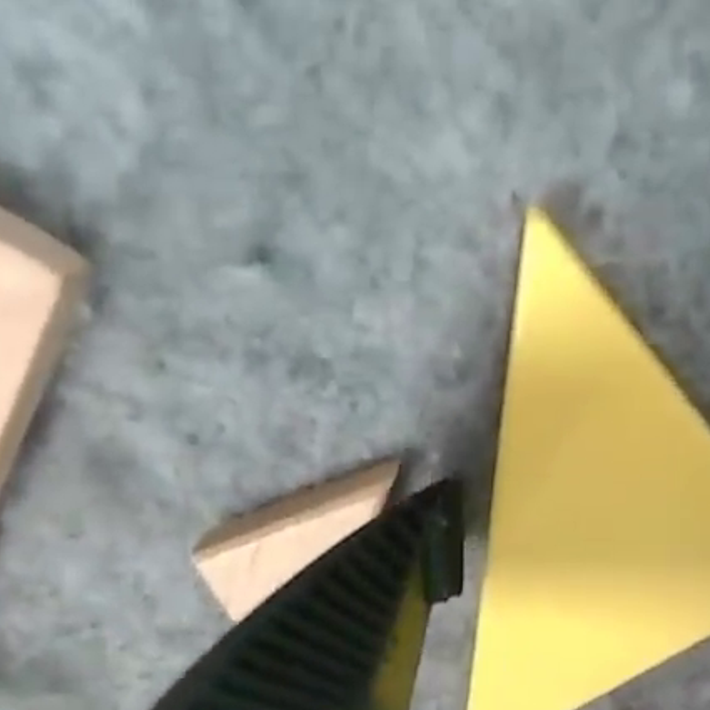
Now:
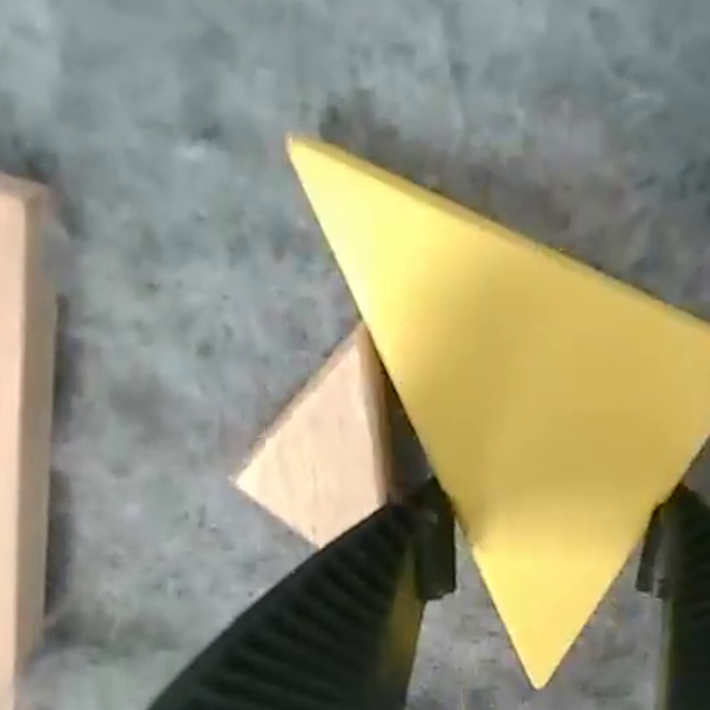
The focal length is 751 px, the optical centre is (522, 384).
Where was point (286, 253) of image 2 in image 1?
[300, 375]
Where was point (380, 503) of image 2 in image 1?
hidden
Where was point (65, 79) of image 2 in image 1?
[137, 171]
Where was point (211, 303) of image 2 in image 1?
[214, 399]
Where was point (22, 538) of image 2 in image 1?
out of view
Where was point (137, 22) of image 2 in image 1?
[228, 146]
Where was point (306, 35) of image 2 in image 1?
[385, 206]
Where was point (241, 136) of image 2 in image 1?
[294, 268]
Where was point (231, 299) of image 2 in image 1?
[234, 401]
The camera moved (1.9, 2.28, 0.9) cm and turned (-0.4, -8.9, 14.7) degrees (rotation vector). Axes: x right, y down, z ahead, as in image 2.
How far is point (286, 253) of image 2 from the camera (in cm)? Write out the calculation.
In image 1: (300, 375)
Lens distortion: small
Corrected for the turn = (300, 375) rotated by (0.4, 8.9, -14.7) degrees = (425, 410)
Disparity in y = 410 - 253 = 157 px
Pixels from centre = 410 - 384 = 26 px
Depth = (focal length * move down - pixels from centre * move ahead) / disparity = (751 * 2.28 - 26 * 0.9) / 157 = (1712.28 - 23.4) / 157 = 1688.88 / 157 = 10.8 cm
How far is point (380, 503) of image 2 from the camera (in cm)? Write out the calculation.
In image 1: hidden, so can't triangulate
Depth by eye ≈ 11.7 cm
